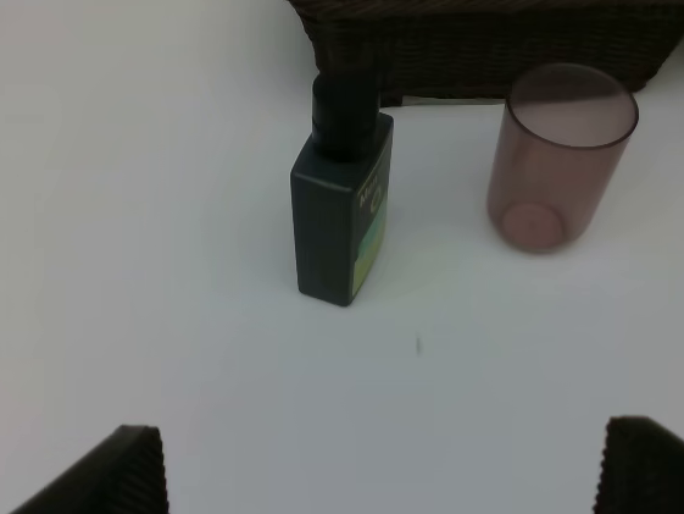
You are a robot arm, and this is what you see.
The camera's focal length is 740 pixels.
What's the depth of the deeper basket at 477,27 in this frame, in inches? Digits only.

18.3

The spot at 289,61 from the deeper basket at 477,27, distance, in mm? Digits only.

159

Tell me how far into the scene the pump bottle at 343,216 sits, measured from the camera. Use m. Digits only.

0.354

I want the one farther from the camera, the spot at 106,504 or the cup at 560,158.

cup at 560,158

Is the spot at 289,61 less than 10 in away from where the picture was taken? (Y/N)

N.

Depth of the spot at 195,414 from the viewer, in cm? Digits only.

38.1

